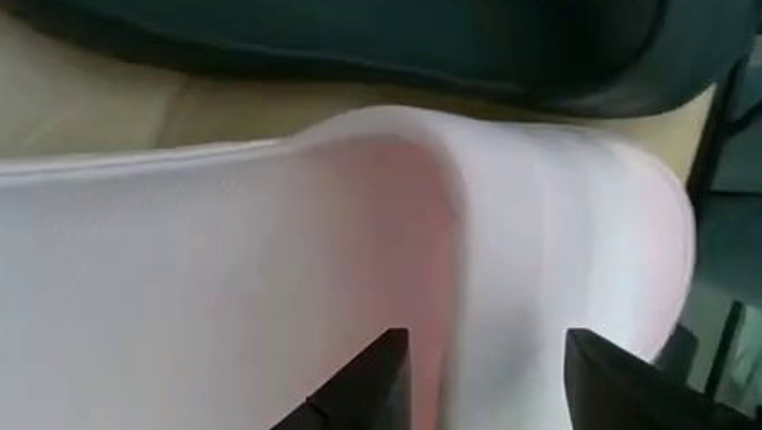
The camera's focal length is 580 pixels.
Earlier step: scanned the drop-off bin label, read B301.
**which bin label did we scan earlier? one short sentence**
The scanned bin label was B301.

**teleop check: sideways distance from claw to the pale pink slide located at (129, 314)?**
left: 71 mm

**What is the forward (approach-axis) distance from the jaw tips to the pale pink slide located at (129, 314)?**
6 mm

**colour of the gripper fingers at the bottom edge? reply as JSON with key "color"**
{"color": "black"}

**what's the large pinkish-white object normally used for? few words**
wearing on a foot

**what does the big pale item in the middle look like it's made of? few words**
soft foam or rubber

